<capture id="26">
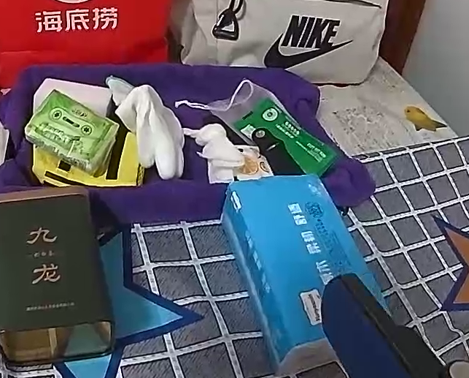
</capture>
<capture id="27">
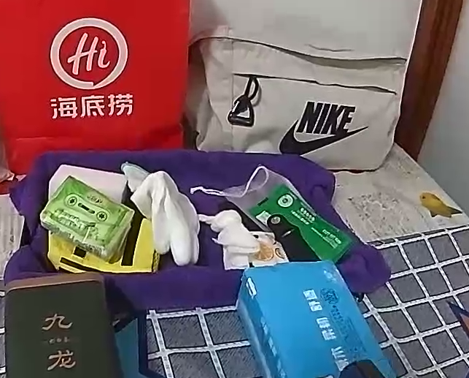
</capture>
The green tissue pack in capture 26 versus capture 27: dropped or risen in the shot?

risen

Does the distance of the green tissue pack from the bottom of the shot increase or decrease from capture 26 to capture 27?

decrease

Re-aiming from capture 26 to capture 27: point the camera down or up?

up

